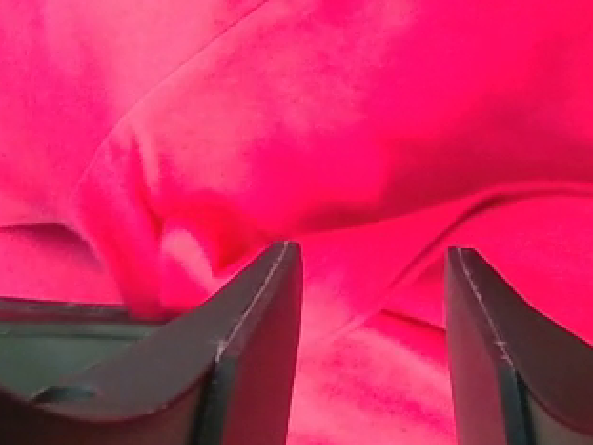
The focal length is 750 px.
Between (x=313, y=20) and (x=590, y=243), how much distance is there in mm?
82

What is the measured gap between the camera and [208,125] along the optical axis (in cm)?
20.1

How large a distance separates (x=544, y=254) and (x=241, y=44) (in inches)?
3.55

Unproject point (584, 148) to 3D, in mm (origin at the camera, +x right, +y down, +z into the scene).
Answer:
(63, -16, 157)

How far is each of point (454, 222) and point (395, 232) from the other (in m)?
0.015

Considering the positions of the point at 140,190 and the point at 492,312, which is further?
the point at 140,190

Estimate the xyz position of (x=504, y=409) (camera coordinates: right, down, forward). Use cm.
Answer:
(2.1, 1.9, 7.6)

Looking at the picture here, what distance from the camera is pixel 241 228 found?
0.206 m

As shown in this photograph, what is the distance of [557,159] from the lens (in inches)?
6.36

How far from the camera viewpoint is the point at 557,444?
0.054 m

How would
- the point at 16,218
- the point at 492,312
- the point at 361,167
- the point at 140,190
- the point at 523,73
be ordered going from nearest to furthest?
the point at 492,312 < the point at 523,73 < the point at 361,167 < the point at 140,190 < the point at 16,218

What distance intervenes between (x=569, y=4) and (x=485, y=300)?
0.253 feet

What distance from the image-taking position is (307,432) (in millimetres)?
224

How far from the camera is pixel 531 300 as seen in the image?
16.5 cm

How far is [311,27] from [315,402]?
0.350ft

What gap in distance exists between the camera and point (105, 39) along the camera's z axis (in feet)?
0.711

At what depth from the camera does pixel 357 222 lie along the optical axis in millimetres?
193

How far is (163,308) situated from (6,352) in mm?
40

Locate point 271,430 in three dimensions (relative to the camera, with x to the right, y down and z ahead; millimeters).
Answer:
(-3, 31, 115)

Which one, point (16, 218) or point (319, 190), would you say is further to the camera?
point (16, 218)

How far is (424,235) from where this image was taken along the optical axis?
17.7cm

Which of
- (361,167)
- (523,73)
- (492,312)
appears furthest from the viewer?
(361,167)

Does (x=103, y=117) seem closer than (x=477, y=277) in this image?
No
